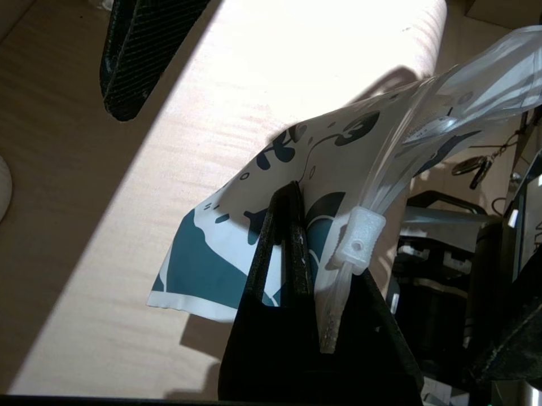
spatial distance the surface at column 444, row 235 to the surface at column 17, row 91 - 81.9 centimetres
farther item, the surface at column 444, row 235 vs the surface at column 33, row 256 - The surface at column 444, row 235
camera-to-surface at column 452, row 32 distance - 134.7 centimetres
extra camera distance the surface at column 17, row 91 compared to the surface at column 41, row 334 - 6.3 centimetres
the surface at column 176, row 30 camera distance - 9.3 centimetres
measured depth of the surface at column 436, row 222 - 83.5 centimetres
